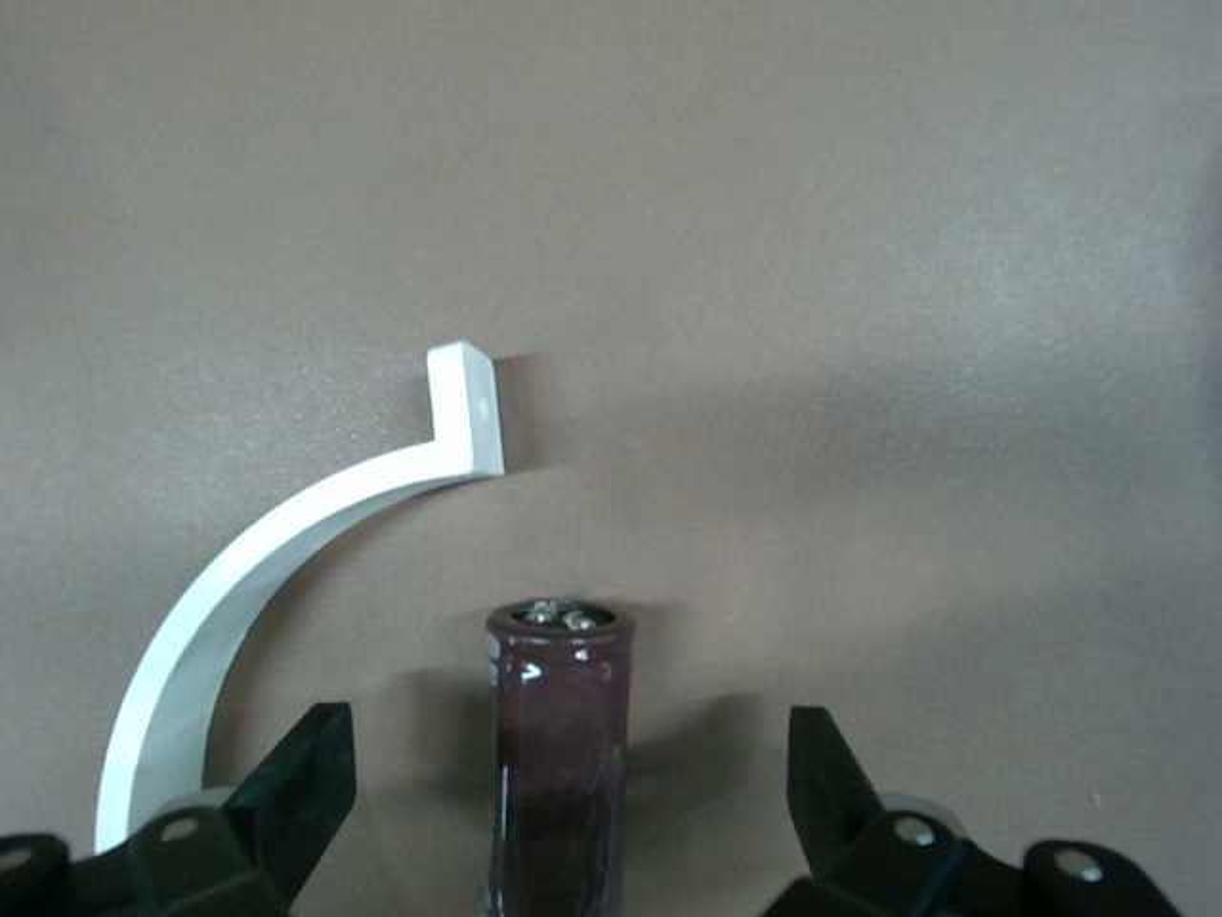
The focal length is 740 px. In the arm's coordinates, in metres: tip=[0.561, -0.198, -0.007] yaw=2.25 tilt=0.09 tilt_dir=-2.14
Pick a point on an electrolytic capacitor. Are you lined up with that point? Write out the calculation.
Electrolytic capacitor: at (558, 726)
Where the gripper would land: (570, 746)
Error right in the image ~ 0.000 m
Error up in the image ~ 0.013 m
Image right, in the arm's axes = (cos(yaw), sin(yaw)) = (cos(2.25), sin(2.25)) = (-0.628, 0.778)
Image up, in the arm's axes = (-sin(yaw), cos(yaw)) = (-0.778, -0.628)
Move = error right * image right + error up * image up = 0.000 * (-0.628, 0.778) + 0.013 * (-0.778, -0.628) = (-0.010, -0.008) m
Target = tip + move = (0.561, -0.198) + (-0.010, -0.008) = (0.551, -0.206) m
Distance to move = sqrt((-0.010)**2 + (-0.008)**2) = 0.013 m
Lined up (within 0.02 m)? 0.013 < 0.02, so yes
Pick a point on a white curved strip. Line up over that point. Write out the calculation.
White curved strip: at (256, 560)
Where the gripper would land: (570, 746)
Error right in the image ~ -0.057 m
Error up in the image ~ 0.046 m
Image right, in the arm's axes = (cos(yaw), sin(yaw)) = (cos(2.25), sin(2.25)) = (-0.628, 0.778)
Image up, in the arm's axes = (-sin(yaw), cos(yaw)) = (-0.778, -0.628)
Move = error right * image right + error up * image up = -0.057 * (-0.628, 0.778) + 0.046 * (-0.778, -0.628) = (0.000, -0.073) m
Target = tip + move = (0.561, -0.198) + (0.000, -0.073) = (0.561, -0.271) m
Distance to move = sqrt(0.000**2 + (-0.073)**2) = 0.073 m
Lined up already (within 0.02 m)? 0.073 >= 0.02, so no
